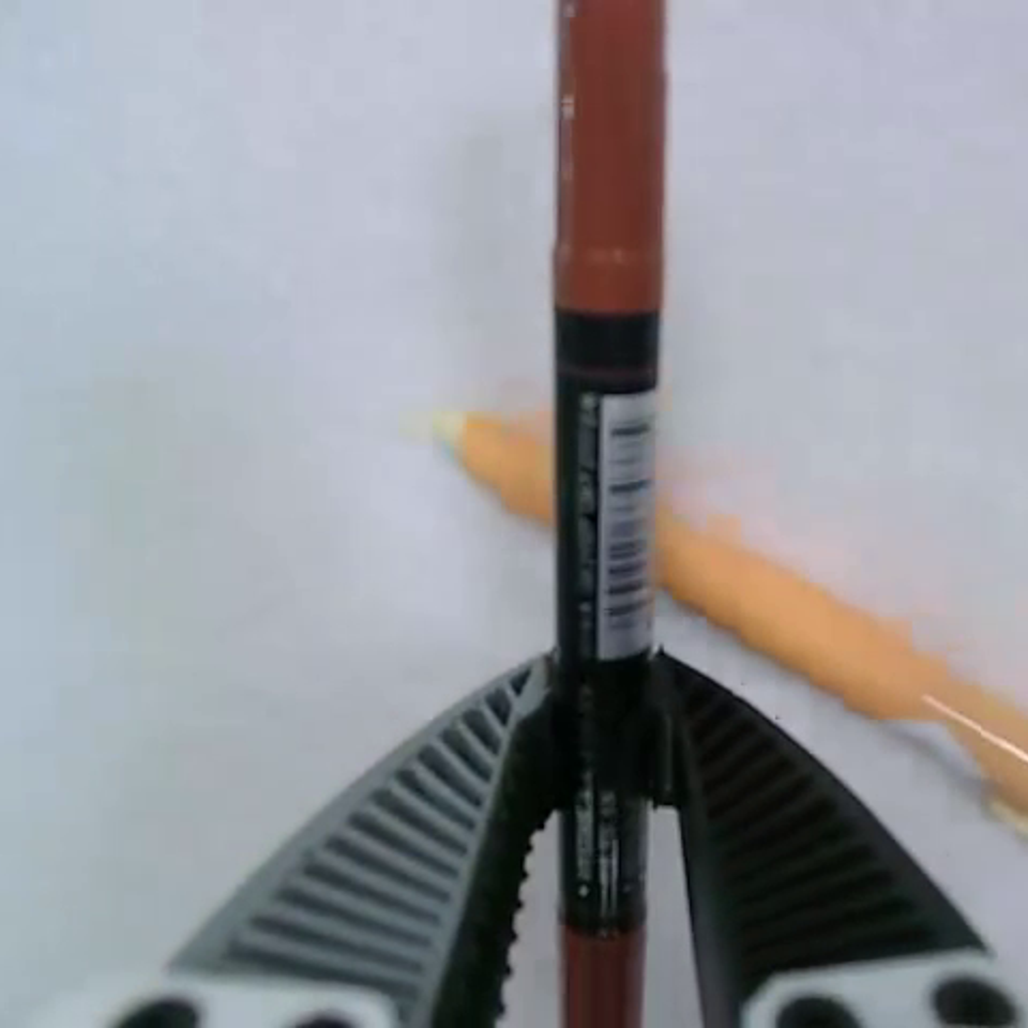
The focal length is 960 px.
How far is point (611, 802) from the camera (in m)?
0.123
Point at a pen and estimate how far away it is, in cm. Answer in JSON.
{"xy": [611, 65], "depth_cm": 9.6}
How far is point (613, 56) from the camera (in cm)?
9.6
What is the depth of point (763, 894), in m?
0.094
